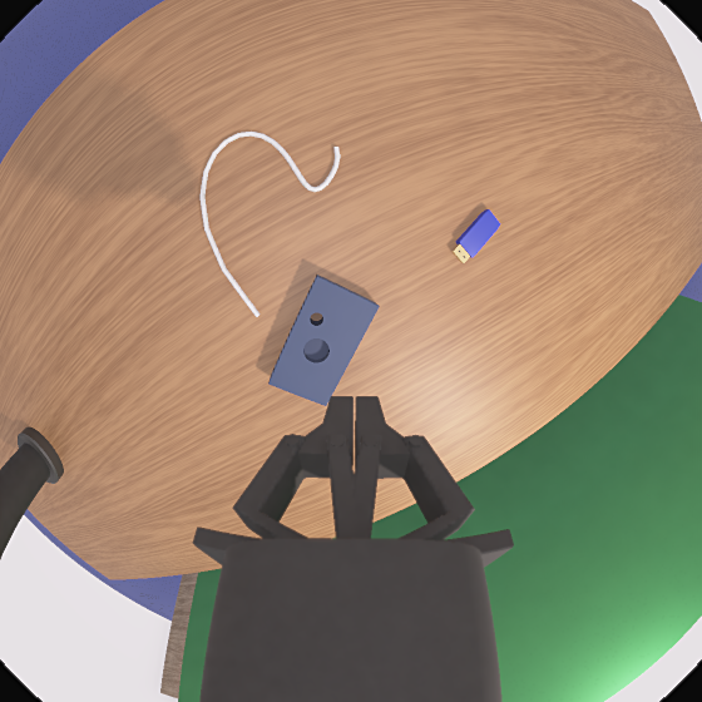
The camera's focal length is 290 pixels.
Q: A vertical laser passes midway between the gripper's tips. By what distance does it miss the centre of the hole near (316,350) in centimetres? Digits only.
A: 2
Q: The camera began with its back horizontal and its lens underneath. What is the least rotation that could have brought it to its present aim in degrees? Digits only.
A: 22
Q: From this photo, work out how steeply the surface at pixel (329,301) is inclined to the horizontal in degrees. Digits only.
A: 0
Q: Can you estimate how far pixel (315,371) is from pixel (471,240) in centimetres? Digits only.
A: 16
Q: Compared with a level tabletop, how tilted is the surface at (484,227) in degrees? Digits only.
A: 1
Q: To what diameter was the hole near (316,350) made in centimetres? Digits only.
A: 2
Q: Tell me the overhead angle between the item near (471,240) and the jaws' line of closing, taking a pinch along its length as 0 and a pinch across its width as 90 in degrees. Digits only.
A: 48
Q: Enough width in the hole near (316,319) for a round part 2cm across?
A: No
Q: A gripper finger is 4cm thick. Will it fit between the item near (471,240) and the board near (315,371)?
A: Yes
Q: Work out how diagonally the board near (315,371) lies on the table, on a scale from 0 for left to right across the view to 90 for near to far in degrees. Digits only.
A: 63
